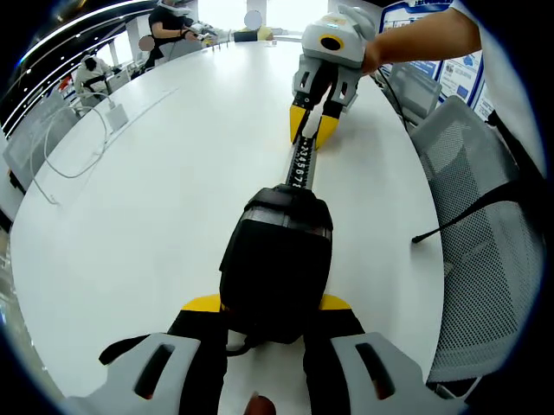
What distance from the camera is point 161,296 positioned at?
0.431 ft

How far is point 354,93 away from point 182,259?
270 mm

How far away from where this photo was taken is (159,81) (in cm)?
45.7

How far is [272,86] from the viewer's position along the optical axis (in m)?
0.36

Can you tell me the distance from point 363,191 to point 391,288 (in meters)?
0.12

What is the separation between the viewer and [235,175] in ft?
0.67

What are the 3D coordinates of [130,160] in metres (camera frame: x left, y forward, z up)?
(0.229, 0.221, 0.081)

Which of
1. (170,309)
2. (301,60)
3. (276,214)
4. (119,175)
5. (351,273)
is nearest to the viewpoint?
(276,214)

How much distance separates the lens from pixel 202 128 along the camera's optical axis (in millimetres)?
258

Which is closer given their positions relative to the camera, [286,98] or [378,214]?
[378,214]

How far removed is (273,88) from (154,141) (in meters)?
0.28

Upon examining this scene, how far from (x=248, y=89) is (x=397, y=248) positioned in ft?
1.35

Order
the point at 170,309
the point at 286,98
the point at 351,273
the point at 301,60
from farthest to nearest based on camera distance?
the point at 286,98 > the point at 301,60 > the point at 351,273 > the point at 170,309

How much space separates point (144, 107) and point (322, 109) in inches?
17.10

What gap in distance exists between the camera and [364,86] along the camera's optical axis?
1.424ft

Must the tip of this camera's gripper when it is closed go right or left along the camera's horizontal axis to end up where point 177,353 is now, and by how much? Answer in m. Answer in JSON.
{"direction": "left", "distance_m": 0.039}

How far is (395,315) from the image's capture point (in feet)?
0.42

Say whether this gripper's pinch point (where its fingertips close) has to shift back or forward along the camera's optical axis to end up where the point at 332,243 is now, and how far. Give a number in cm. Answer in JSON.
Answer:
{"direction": "forward", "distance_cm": 5.3}

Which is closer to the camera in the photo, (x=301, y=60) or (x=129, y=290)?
(x=129, y=290)

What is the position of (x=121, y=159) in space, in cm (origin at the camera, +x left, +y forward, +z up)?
(25.7, 22.4, 8.7)

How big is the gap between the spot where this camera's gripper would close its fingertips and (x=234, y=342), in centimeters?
5.3

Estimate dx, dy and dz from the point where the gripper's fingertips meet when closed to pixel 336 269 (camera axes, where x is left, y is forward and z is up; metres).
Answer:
(-0.054, 0.040, 0.005)

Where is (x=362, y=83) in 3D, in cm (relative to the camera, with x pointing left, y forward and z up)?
(-29.9, 45.2, 42.8)

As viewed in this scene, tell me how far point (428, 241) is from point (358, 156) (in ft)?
0.50

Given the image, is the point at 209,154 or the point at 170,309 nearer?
the point at 170,309

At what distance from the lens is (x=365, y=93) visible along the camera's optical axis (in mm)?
394

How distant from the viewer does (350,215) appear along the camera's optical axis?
0.603ft
